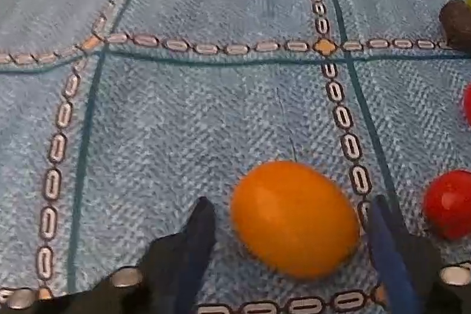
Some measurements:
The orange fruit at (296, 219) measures 4.2 centimetres across.
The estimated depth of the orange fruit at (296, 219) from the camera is 10.7 centimetres.
